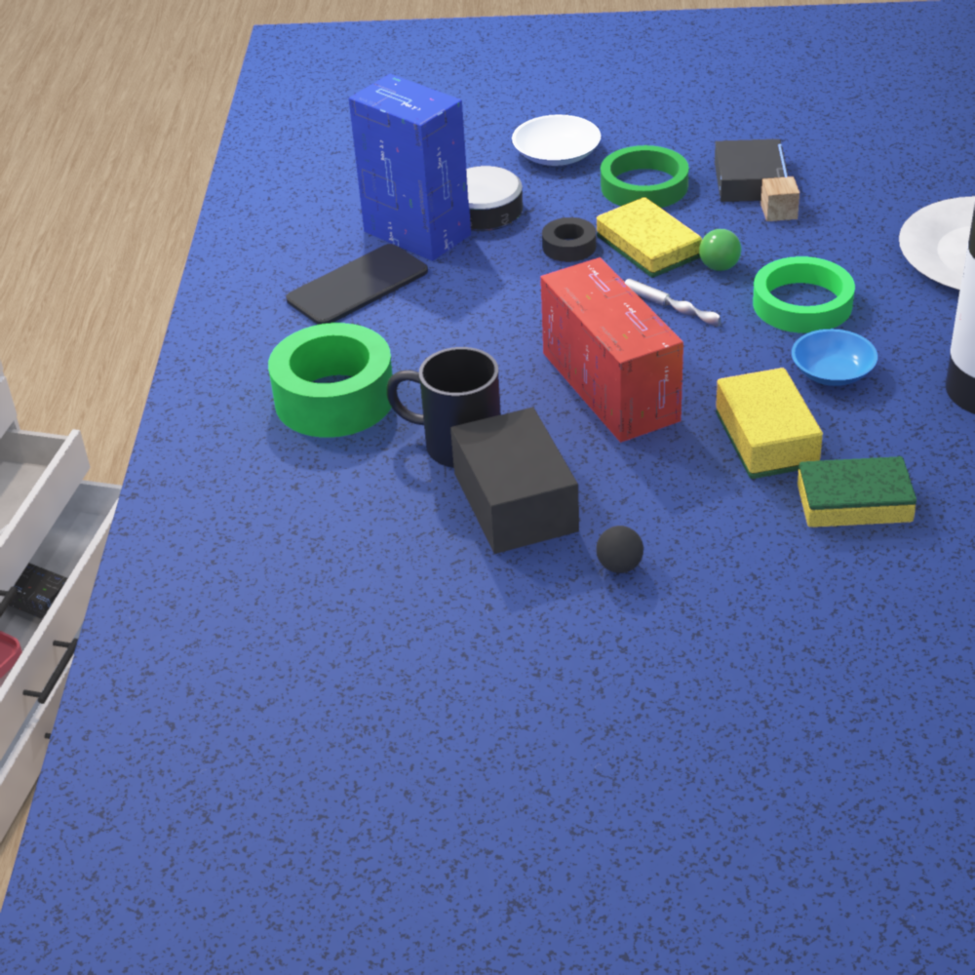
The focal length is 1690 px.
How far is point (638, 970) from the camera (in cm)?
112.9
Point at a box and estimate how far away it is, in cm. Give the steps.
Position in the image: (612, 349)
Edge pixels: (549, 274), (677, 421)
Size in the image = sqrt((677 - 549)^2 + (421 - 274)^2) = 195 px
Real size ≈ 18.5 cm
Distance = focal length * real size / size in the image = 1690 * 18.5 / 195 = 160.3 cm
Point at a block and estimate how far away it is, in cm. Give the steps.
Position in the image: (780, 199)
Edge pixels: (780, 177), (780, 219)
Size in the image = 219 - 177 = 42 px
Real size ≈ 4.5 cm
Distance = focal length * real size / size in the image = 1690 * 4.5 / 42 = 181.1 cm
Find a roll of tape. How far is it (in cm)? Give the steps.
Position in the image: (325, 360)
Edge pixels: (272, 390), (391, 370)
Size in the image = sqrt((391 - 272)^2 + (390 - 370)^2) = 121 px
Real size ≈ 11.2 cm
Distance = focal length * real size / size in the image = 1690 * 11.2 / 121 = 156.4 cm
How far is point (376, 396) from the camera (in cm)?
156.7
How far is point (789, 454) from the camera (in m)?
1.487
